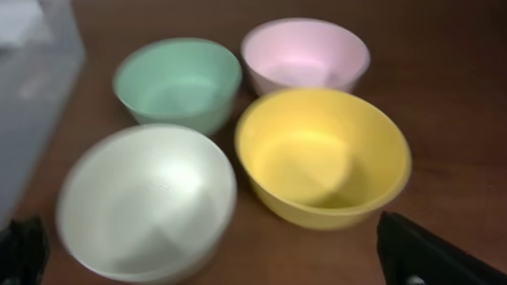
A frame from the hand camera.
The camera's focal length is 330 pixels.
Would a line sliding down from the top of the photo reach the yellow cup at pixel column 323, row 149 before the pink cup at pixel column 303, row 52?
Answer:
no
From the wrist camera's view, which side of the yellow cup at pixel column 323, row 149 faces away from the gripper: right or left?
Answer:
right
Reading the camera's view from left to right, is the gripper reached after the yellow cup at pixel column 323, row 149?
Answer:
no
